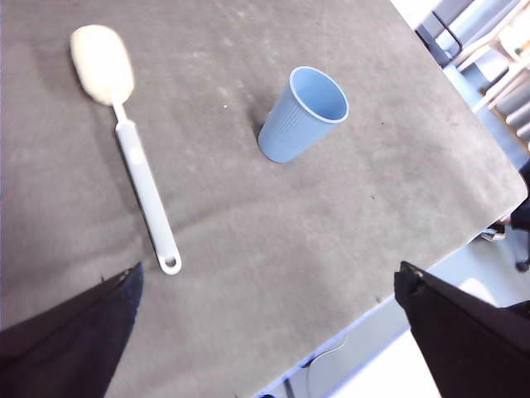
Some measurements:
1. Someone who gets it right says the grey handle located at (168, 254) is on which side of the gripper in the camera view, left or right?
Left
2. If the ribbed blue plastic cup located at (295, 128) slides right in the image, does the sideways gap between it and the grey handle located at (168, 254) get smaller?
No
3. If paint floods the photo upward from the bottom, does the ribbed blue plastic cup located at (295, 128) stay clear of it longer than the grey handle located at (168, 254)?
Yes
